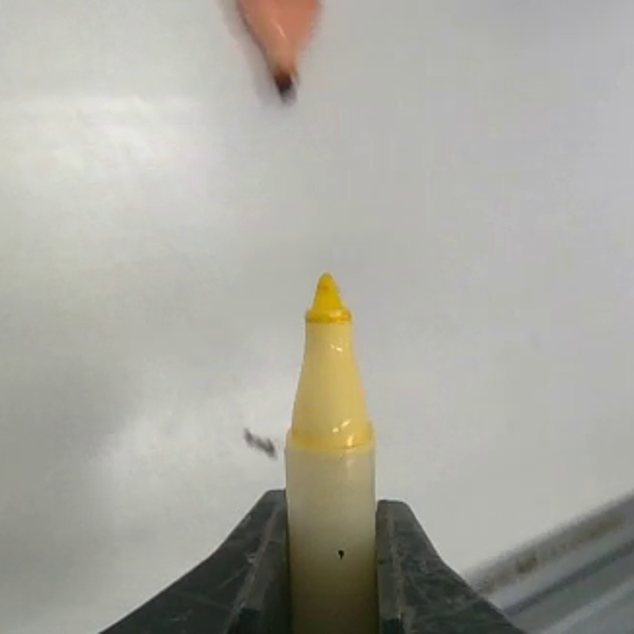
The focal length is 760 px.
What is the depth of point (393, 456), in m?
0.25
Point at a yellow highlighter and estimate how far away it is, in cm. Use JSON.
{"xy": [331, 452], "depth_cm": 11.7}
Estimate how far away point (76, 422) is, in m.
0.20
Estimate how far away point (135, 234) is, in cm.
19.6
